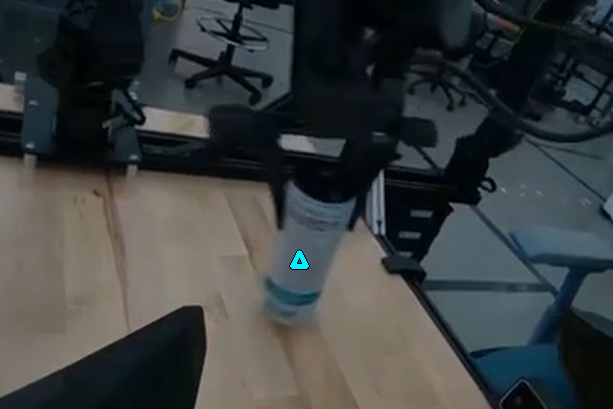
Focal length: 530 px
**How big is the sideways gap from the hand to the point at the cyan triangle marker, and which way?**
left by 56 mm

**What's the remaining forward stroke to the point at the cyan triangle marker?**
~341 mm

